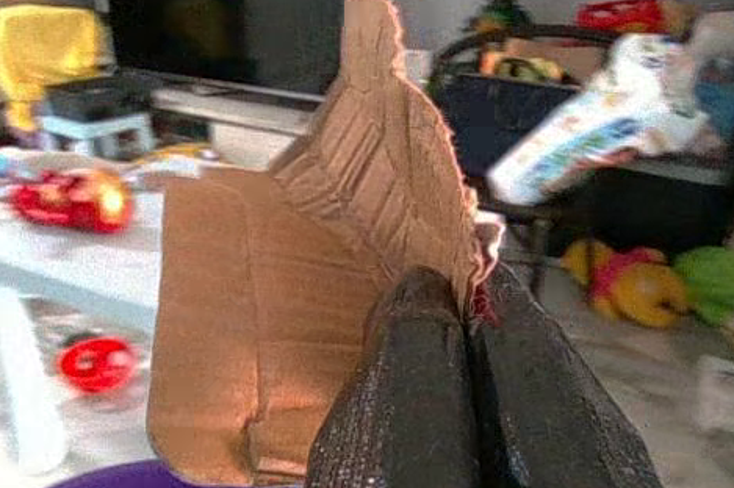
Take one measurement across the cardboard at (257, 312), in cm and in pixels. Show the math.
Actual size ~ 7.6 cm
Opposite edges: (149, 430), (439, 116)
Apparent size = sqrt((439 - 149)**2 + (430 - 116)**2) = 427 px
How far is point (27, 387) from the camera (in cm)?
106.5
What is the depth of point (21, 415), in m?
1.080
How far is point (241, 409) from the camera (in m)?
0.119
